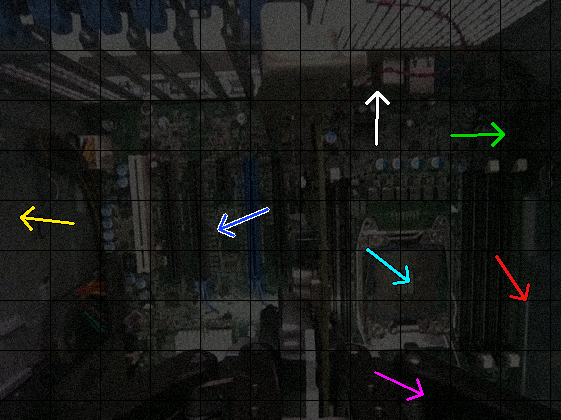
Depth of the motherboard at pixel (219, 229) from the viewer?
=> 26.3 cm
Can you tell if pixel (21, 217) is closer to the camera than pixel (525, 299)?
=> yes
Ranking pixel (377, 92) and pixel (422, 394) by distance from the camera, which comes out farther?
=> pixel (377, 92)
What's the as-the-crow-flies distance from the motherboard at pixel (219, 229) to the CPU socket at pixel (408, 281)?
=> 15.2 cm
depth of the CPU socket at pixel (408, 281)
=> 26.7 cm
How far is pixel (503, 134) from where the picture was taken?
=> 25.6 cm
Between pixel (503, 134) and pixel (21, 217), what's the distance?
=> 32.5 cm
